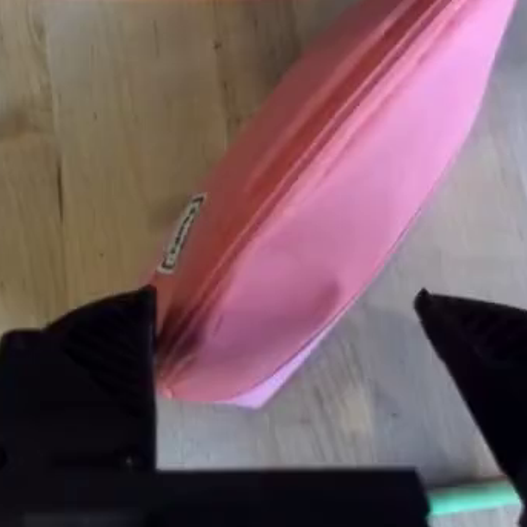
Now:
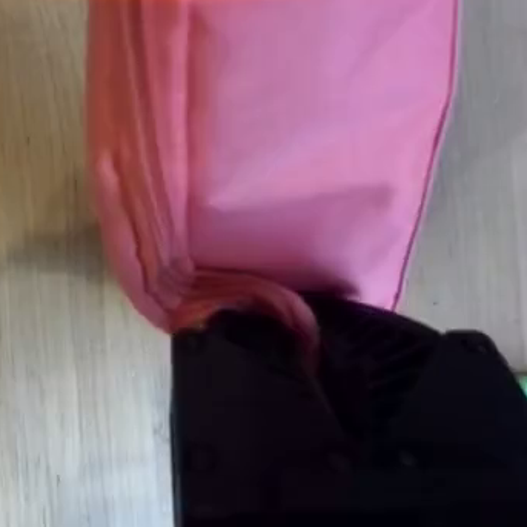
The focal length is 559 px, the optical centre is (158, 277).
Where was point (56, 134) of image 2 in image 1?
[28, 279]
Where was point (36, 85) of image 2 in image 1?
[9, 235]
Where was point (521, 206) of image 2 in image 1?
hidden
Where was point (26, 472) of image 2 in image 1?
out of view
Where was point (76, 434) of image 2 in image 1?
out of view
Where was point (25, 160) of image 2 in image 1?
[0, 304]
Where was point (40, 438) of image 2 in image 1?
out of view
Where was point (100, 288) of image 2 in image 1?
hidden
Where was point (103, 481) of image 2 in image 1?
out of view
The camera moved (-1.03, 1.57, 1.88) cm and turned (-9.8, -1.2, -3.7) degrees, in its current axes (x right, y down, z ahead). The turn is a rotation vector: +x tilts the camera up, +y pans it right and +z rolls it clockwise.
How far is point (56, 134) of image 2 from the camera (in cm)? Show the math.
In image 1: (28, 279)
Lens distortion: small
With the camera's turn undone = (28, 279) rotated by (9.8, 1.2, 3.7) degrees = (42, 175)
Shift in y = 175 − 134 = 41 px
Pixels from centre = 175 − 277 = -102 px
Depth = (focal length × move down − pixels from centre × move ahead) / shift = (559 × 1.57 − (-102) × 1.88) / 41 = (877.63 − (-191.76)) / 41 = 1069.39 / 41 = 26.1 cm
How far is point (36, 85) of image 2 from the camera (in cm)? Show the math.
In image 1: (9, 235)
Lens distortion: small
With the camera's turn undone = (9, 235) rotated by (9.8, 1.2, 3.7) degrees = (24, 128)
Shift in y = 128 − 85 = 43 px
Pixels from centre = 128 − 277 = -149 px
Depth = (focal length × move down − pixels from centre × move ahead) / shift = (559 × 1.57 − (-149) × 1.88) / 43 = (877.63 − (-280.12)) / 43 = 1157.75 / 43 = 26.9 cm
